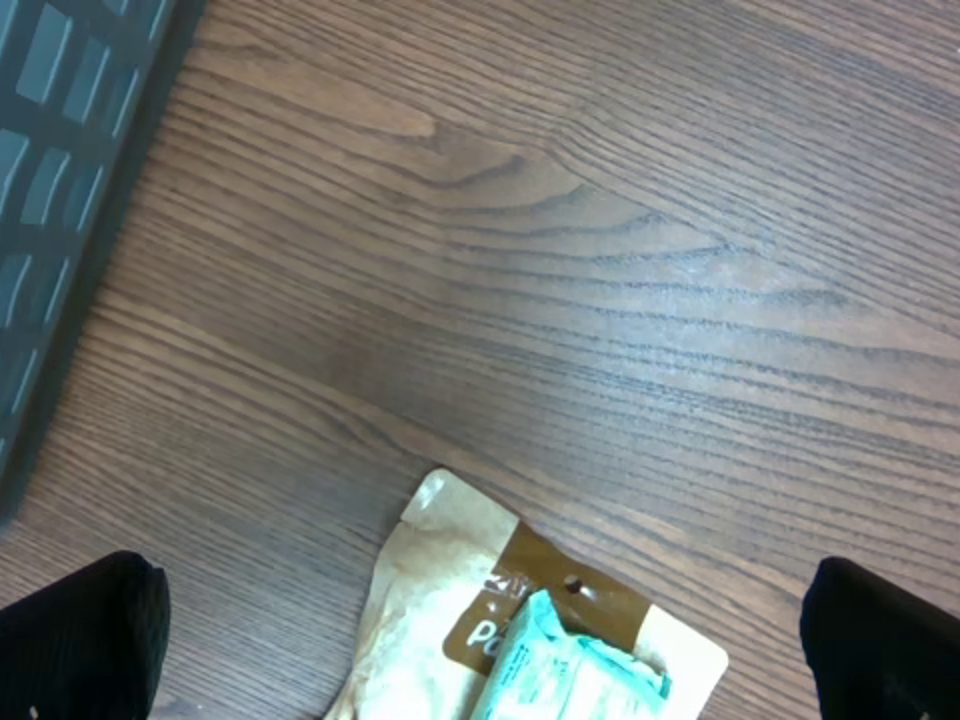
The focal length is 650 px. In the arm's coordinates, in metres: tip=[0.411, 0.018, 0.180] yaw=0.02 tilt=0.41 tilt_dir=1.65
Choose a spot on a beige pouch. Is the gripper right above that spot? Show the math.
Beige pouch: at (469, 561)
Where the gripper would land: (480, 422)
Offset right in the picture: about -0.004 m
Offset up in the picture: about -0.055 m
Picture right, in the arm's axes = (cos(yaw), sin(yaw)) = (cos(0.02), sin(0.02)) = (1.000, 0.020)
Picture up, in the arm's axes = (-sin(yaw), cos(yaw)) = (-0.020, 1.000)
Move = offset right * picture right + offset up * picture up = -0.004 * (1.000, 0.020) + (-0.055) * (-0.020, 1.000) = (-0.003, -0.055) m
Goal = tip + move = (0.411, 0.018) + (-0.003, -0.055) = (0.408, -0.037) m
Length of the move = sqrt((-0.003)^2 + (-0.055)^2) = 0.055 m
Lined up (within 0.02 m)? 0.055 >= 0.02, so no
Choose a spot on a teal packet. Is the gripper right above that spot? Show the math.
Teal packet: at (567, 679)
Where the gripper would land: (480, 422)
Offset right in the picture: about 0.034 m
Offset up in the picture: about -0.095 m
Picture right, in the arm's axes = (cos(yaw), sin(yaw)) = (cos(0.02), sin(0.02)) = (1.000, 0.020)
Picture up, in the arm's axes = (-sin(yaw), cos(yaw)) = (-0.020, 1.000)
Move = offset right * picture right + offset up * picture up = 0.034 * (1.000, 0.020) + (-0.095) * (-0.020, 1.000) = (0.036, -0.094) m
Goal = tip + move = (0.411, 0.018) + (0.036, -0.094) = (0.447, -0.076) m
Length of the move = sqrt(0.036^2 + (-0.094)^2) = 0.101 m
Lined up (within 0.02 m)? 0.101 >= 0.02, so no
